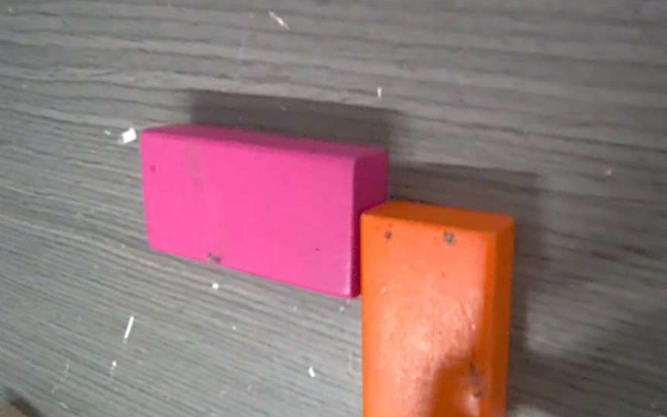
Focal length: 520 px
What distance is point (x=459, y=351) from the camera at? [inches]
Around 3.7 in.
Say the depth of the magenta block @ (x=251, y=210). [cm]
Around 12.0 cm.
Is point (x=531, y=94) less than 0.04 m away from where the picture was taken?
No.
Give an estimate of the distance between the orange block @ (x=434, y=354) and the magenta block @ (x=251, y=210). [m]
Around 0.050 m.
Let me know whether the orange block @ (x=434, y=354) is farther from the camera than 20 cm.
No.
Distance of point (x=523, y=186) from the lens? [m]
Around 0.098 m.
